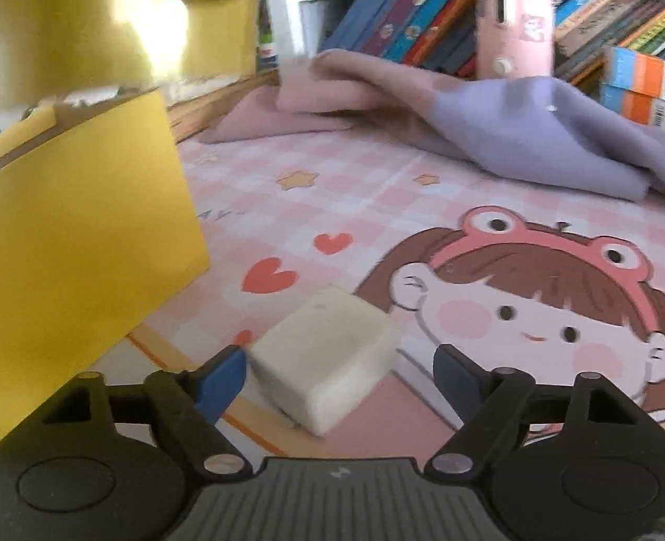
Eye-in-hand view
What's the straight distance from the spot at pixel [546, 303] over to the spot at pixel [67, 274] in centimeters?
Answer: Straight line: 25.0 cm.
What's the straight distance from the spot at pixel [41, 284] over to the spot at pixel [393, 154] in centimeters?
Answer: Straight line: 30.4 cm.
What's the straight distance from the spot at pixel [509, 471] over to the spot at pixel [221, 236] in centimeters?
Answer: Straight line: 25.2 cm.
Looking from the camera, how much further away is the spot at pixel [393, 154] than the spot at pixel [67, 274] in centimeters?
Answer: About 18.8 cm.
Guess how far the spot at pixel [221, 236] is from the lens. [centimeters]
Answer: I'd estimate 27.3 cm.
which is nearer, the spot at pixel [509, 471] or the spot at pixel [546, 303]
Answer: It looks like the spot at pixel [509, 471] is nearer.
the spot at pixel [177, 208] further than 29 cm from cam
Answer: No.
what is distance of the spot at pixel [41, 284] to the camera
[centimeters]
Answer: I'd say 15.1 cm.
